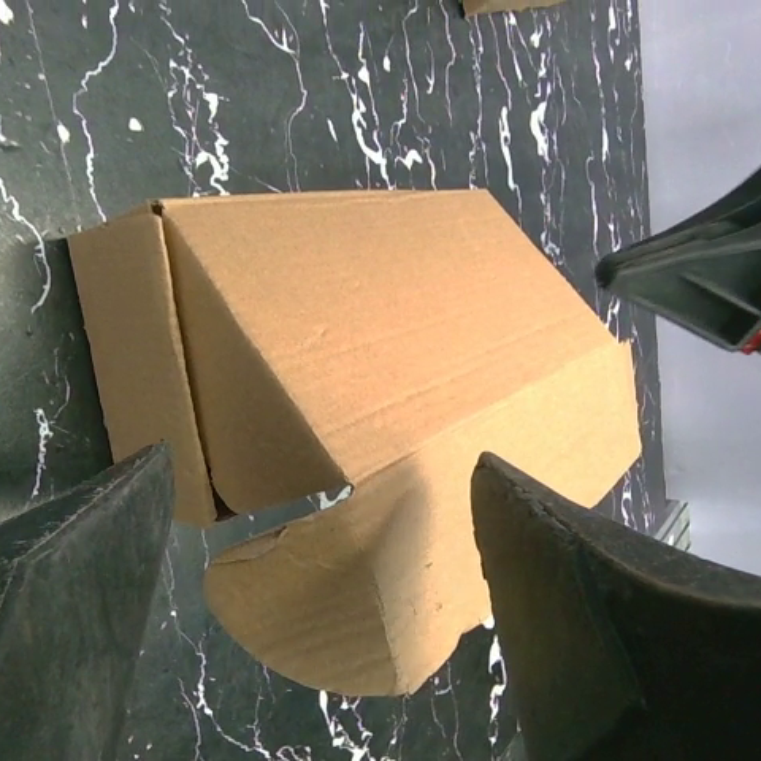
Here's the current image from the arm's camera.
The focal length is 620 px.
The range from the camera to the box seen at x=314, y=341 is 16.6 centimeters.
